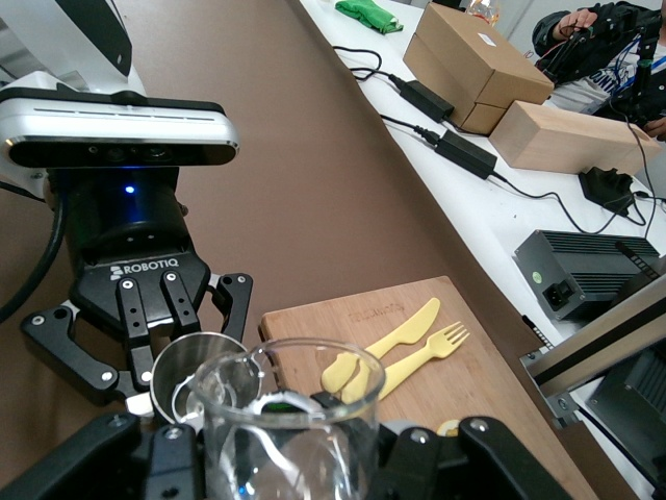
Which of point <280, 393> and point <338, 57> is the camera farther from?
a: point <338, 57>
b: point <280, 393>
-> a
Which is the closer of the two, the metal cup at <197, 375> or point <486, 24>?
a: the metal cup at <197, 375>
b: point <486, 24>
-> a
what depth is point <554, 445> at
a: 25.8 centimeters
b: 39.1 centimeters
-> b
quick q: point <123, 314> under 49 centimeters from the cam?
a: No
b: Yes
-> b
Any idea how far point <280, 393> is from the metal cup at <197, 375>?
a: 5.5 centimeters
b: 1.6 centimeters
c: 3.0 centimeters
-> c
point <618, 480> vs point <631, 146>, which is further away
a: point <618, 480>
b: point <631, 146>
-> b
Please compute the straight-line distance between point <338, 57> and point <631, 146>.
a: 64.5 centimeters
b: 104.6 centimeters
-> a
